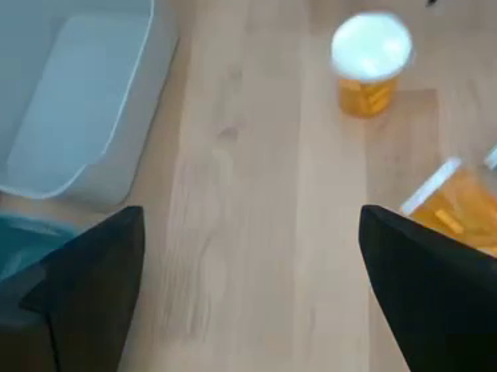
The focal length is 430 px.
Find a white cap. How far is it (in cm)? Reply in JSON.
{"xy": [373, 40], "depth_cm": 25.4}
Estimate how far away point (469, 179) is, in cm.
24.0
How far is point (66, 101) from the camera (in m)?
0.377
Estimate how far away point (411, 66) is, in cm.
31.0
